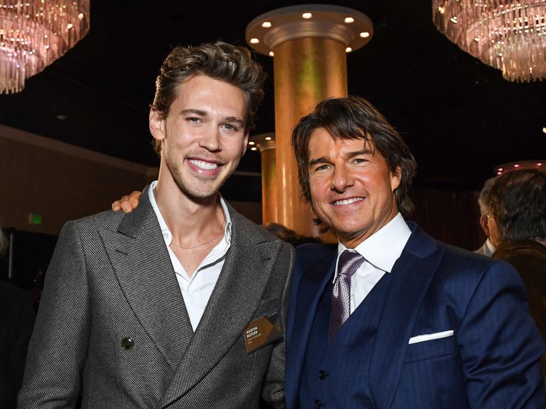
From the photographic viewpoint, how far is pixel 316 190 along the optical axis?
1976 millimetres

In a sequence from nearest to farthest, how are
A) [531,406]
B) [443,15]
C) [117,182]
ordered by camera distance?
[531,406] → [443,15] → [117,182]

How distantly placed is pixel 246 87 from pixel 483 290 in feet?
3.32

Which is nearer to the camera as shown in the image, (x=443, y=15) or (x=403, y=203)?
(x=403, y=203)

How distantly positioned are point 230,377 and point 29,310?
822mm

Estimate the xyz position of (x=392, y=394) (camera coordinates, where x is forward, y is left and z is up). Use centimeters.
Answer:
(158, -30, -47)

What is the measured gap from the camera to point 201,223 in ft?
6.83

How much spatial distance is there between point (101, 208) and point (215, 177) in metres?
10.5

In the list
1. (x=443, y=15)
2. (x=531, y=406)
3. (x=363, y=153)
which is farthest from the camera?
(x=443, y=15)

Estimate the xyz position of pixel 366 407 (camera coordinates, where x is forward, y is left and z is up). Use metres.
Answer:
(1.65, -0.24, -0.52)

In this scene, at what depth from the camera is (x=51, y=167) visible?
11.0 meters

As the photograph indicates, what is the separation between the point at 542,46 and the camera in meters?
5.11

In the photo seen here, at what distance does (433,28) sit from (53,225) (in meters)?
7.20

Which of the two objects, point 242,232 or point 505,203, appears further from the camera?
point 505,203

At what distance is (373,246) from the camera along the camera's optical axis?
1.88 meters

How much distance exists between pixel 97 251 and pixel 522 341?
1167 mm

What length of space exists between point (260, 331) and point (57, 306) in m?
0.60

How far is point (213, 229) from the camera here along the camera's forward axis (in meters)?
2.12

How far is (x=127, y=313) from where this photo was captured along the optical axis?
1807mm

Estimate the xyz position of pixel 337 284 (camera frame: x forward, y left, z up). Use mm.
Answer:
(1928, -194, -243)

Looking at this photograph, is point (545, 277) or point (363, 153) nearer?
point (363, 153)

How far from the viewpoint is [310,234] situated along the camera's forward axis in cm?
602

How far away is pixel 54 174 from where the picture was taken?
11.1m
